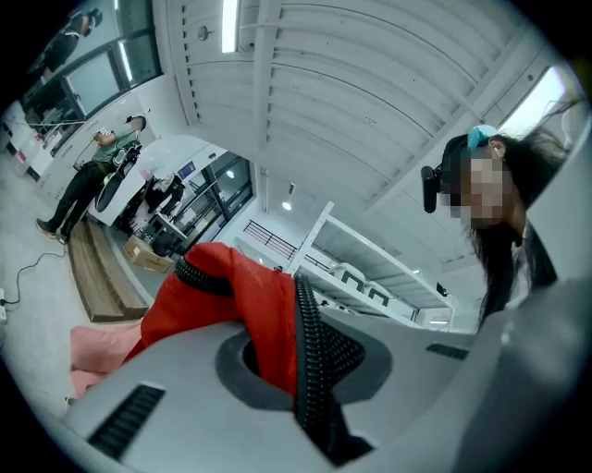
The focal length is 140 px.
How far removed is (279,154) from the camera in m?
1.879

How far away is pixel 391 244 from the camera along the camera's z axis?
215.0cm

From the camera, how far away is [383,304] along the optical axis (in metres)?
1.017

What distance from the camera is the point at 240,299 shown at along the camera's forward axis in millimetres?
85

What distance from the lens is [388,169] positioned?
131.8cm

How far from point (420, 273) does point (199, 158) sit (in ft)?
17.161

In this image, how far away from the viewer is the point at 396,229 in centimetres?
187.8

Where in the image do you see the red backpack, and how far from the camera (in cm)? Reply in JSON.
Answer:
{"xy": [208, 297], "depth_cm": 8.4}

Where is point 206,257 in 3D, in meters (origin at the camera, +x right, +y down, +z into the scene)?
(-0.060, 0.013, 0.084)

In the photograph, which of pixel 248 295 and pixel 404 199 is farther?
pixel 404 199

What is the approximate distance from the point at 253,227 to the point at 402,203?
6219 millimetres

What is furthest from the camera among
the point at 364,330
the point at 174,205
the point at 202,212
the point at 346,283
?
the point at 202,212

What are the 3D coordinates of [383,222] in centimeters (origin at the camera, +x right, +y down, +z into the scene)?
(129.9, -23.5, 189.9)

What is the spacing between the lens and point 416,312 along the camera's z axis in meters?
1.412

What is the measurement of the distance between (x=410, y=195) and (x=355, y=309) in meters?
1.483

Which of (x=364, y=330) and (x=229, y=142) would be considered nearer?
(x=364, y=330)

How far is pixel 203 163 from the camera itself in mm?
2798

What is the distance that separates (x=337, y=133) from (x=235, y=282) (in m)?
1.764

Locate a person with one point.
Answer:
(93, 170)
